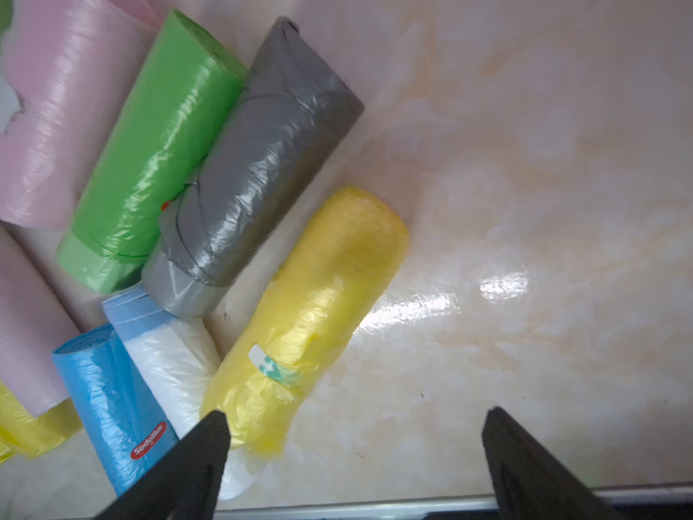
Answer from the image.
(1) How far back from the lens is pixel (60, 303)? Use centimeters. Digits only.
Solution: 23.1
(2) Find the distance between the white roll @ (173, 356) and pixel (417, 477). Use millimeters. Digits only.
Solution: 184
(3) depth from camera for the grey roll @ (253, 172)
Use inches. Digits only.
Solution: 5.1
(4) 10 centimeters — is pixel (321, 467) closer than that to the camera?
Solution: No.
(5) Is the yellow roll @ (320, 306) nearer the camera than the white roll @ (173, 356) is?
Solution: Yes.
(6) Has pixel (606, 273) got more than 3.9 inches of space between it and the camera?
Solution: Yes.
